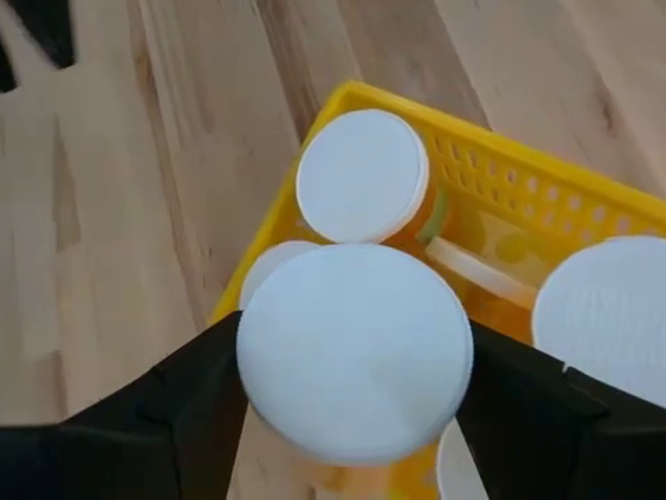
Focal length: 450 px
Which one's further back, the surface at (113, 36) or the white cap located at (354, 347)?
The surface at (113, 36)
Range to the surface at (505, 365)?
0.078 m
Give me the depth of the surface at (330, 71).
0.240 m
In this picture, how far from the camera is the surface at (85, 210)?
0.316 m
